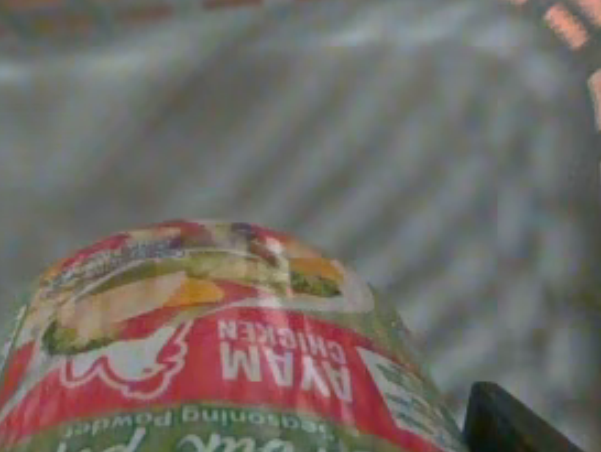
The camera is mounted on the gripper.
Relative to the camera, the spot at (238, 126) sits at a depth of 11.3 inches.
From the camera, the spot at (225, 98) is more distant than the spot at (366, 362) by 8.5 inches.
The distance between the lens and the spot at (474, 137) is 10.9 inches.
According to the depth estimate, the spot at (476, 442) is 3.3 inches from the camera.
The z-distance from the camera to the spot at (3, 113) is 11.8 inches.
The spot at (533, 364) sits 10.7 inches from the camera.
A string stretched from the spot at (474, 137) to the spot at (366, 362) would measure 8.5 inches.
